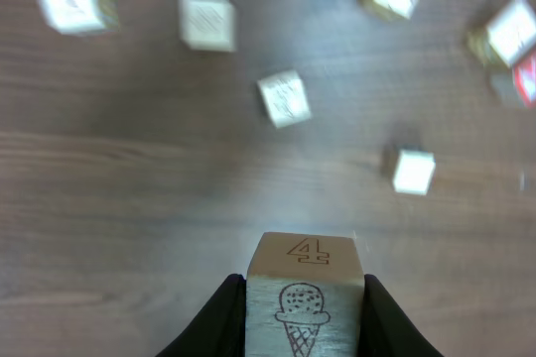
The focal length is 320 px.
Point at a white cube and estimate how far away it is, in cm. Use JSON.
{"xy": [283, 90], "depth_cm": 23.5}
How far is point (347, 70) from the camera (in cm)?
26.3
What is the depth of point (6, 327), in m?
0.325
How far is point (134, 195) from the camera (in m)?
0.286
